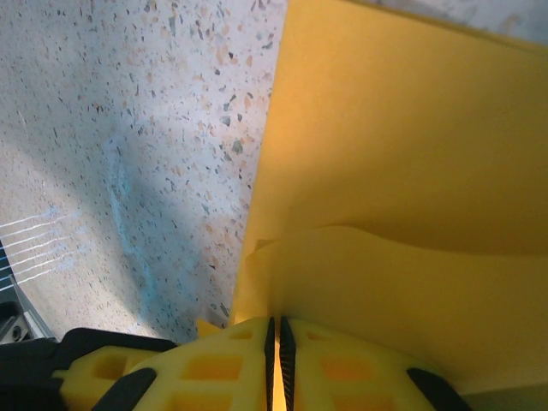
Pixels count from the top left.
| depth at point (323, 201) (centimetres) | 7 |
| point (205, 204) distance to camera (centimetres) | 10 |
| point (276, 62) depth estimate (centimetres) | 7 |
